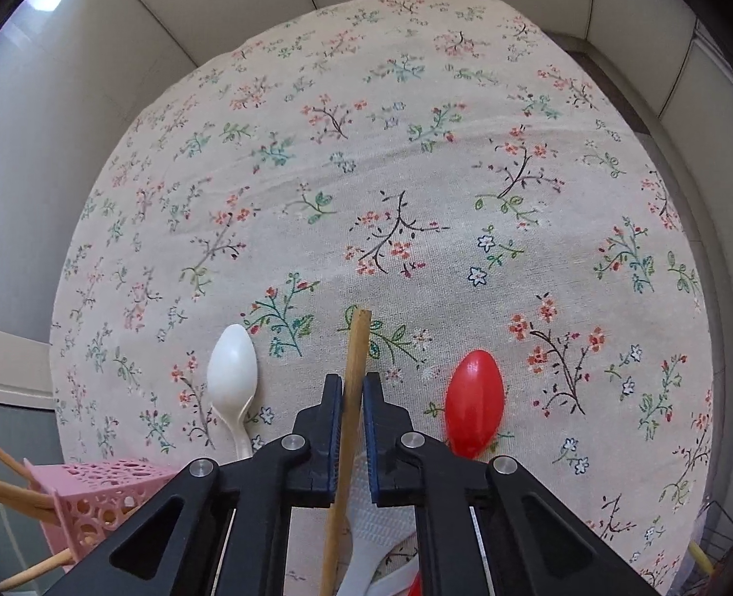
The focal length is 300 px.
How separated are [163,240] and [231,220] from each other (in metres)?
0.074

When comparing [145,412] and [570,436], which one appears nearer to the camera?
[570,436]

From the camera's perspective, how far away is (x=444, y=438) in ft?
0.400

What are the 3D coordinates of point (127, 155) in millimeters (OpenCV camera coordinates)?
(-314, -194, 268)

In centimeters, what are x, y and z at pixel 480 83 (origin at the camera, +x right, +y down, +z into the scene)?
(8.8, -16.2, 17.1)

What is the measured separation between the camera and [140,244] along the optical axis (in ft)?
0.684

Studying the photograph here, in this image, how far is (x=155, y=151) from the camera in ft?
0.807

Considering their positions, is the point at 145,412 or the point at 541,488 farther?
the point at 145,412

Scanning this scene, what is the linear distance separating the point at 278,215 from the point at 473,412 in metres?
0.155

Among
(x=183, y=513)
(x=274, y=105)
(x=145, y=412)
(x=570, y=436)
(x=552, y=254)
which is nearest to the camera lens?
(x=183, y=513)

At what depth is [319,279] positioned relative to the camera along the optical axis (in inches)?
6.17

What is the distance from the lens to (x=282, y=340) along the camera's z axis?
0.497 feet

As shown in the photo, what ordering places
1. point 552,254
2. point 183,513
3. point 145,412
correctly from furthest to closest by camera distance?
point 145,412 → point 552,254 → point 183,513

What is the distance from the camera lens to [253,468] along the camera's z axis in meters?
0.064

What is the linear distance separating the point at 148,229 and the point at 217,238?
0.097m

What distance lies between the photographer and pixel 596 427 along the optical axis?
4.10 inches

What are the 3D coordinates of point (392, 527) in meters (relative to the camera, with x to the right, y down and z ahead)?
(0.014, 0.110, 0.112)

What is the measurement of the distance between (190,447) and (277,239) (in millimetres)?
144

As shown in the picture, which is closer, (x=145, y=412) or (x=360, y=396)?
(x=360, y=396)

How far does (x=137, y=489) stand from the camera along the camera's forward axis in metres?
0.102

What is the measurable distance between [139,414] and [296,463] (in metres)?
0.179

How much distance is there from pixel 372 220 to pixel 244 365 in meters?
0.103

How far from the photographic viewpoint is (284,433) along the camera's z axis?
0.454 feet
